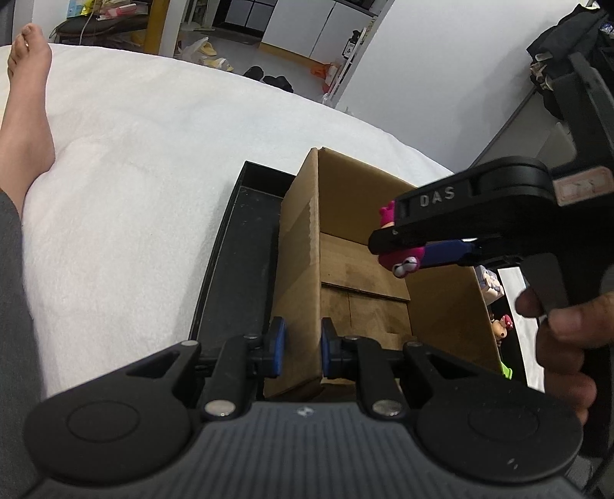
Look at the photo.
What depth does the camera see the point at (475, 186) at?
About 4.5 in.
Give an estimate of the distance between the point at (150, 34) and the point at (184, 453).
I get 53.8 in.
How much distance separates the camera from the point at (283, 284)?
I'd estimate 7.5 in.
